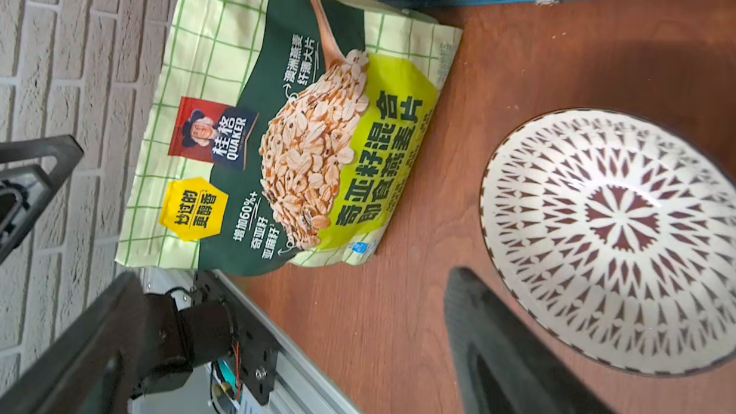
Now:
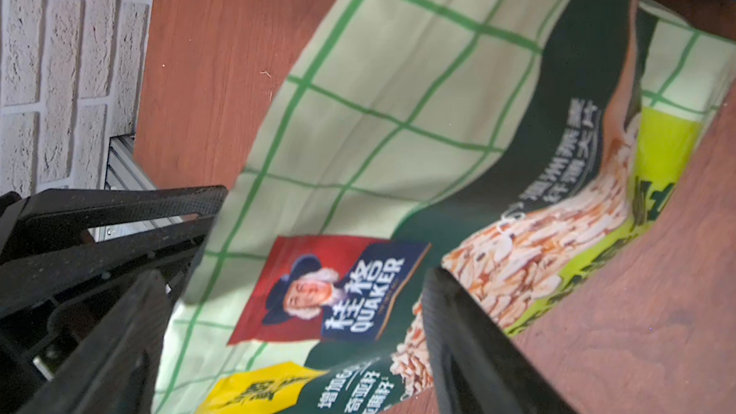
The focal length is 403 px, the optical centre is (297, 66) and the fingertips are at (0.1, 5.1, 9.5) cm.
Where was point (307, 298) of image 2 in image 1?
[201, 133]
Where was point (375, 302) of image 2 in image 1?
[236, 141]
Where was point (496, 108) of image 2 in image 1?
[250, 32]
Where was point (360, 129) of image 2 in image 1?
[201, 44]
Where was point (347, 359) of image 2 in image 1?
[236, 188]
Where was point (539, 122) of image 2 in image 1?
[273, 40]
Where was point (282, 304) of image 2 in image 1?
[190, 135]
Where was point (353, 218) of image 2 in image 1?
[214, 92]
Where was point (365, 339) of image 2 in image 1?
[237, 167]
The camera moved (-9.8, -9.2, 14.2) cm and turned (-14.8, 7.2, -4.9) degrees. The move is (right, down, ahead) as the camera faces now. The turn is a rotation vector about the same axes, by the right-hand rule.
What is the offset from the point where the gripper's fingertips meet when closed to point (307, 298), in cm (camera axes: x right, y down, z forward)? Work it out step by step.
Same point in image 1: (201, 133)
Lens distortion: small
Without the rotation = (201, 133) rotated by (14.8, -7.2, 4.9) degrees = (145, 18)
Disparity in y = 18 − 298 = -280 px
Pixels from centre = 18 − 66 = -48 px
Depth = (focal length × move down − pixels from centre × move ahead) / disparity = (403 × (-9.2) − (-48) × 14.2) / (-280) = (-3707.6 − (-681.6)) / (-280) = -3026 / (-280) = 10.8 cm
Right of the camera ≈ 0.3 cm
Down from the camera ≈ 5.8 cm
From the fingertips = (right, down, depth) − fingertips = (0.3, 5.8, 10.8) − (0.1, 5.1, 9.5) = (0.2, 0.7, 1.3) cm
Would the fingertips close on that exact spot? maybe
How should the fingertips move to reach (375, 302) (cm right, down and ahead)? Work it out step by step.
Same point in image 1: (236, 141)
Lens distortion: small
Without the rotation = (236, 141) rotated by (14.8, -7.2, 4.9) degrees = (182, 29)
Disparity in y = 29 − 302 = -273 px
Pixels from centre = 29 − 66 = -37 px
Depth = (focal length × move down − pixels from centre × move ahead) / disparity = (403 × (-9.2) − (-37) × 14.2) / (-273) = (-3707.6 − (-525.4)) / (-273) = -3182.2 / (-273) = 11.7 cm
Right of the camera ≈ 2.2 cm
Down from the camera ≈ 6.5 cm
From the fingertips = (right, down, depth) − fingertips = (2.2, 6.5, 11.7) − (0.1, 5.1, 9.5) = (2.1, 1.4, 2.2) cm
Would the fingertips close on that exact spot? no
